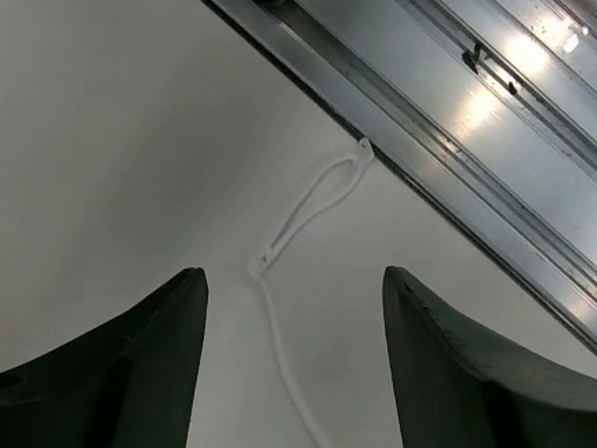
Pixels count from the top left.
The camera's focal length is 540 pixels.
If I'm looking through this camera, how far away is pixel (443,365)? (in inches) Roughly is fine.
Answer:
~3 inches
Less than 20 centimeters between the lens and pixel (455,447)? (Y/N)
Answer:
Y
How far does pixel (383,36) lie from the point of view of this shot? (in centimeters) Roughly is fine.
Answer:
~18 centimeters
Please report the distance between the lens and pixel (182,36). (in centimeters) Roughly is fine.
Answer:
~20 centimeters
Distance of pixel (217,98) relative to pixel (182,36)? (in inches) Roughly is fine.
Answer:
~1 inch
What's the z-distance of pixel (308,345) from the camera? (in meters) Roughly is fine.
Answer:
~0.22 meters
